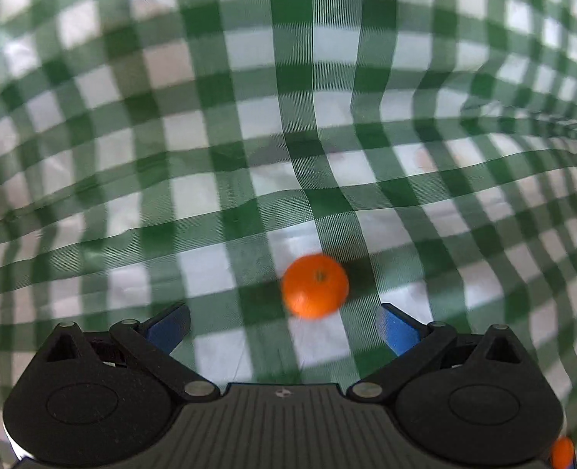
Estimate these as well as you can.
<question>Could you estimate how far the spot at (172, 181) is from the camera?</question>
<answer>21.0 centimetres</answer>
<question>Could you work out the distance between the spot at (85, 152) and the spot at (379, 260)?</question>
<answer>25.7 centimetres</answer>
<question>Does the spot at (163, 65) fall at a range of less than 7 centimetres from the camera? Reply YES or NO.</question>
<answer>NO</answer>
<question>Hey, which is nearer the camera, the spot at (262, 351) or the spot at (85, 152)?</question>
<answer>the spot at (262, 351)</answer>
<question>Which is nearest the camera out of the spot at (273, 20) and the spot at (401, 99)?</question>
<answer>the spot at (273, 20)</answer>
